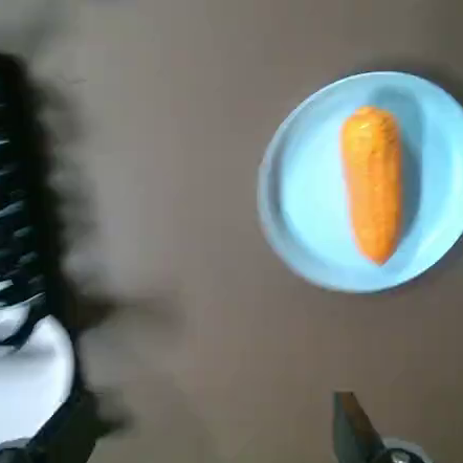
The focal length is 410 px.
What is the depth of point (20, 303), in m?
0.351
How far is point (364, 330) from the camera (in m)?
0.410
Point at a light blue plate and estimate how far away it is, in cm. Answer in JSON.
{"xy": [304, 212], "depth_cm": 36.4}
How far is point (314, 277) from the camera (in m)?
0.373
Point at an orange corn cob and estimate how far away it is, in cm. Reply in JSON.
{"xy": [369, 136], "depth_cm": 30.3}
